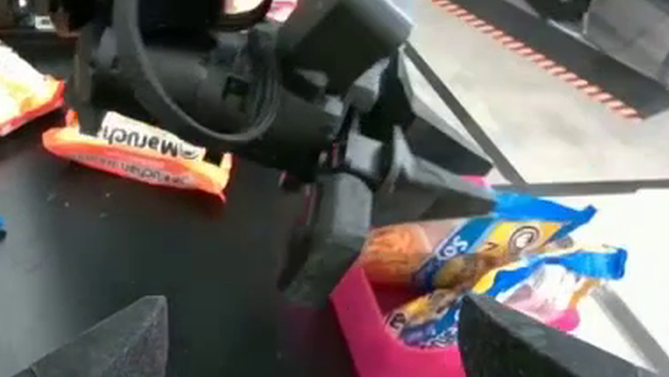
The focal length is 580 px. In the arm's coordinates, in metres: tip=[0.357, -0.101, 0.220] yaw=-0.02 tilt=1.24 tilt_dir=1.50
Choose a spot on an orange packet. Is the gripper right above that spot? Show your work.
Orange packet: pixel (140, 156)
Where the gripper would land: below the image
Gap right in the image ≈ -0.088 m
Gap up in the image ≈ 0.301 m
Image right, in the arm's axes = (cos(yaw), sin(yaw)) = (cos(-0.02), sin(-0.02)) = (1.000, -0.020)
Image up, in the arm's axes = (-sin(yaw), cos(yaw)) = (0.020, 1.000)
Move = gap right · image right + gap up · image up = -0.088 · (1.000, -0.020) + 0.301 · (0.020, 1.000) = (-0.082, 0.303) m
New position = tip + move = (0.357, -0.101) + (-0.082, 0.303) = (0.275, 0.202) m
Distance to move = √((-0.082)² + 0.303²) = 0.314 m
Lined up (within 0.02 m)? 0.314 ≥ 0.02, so no
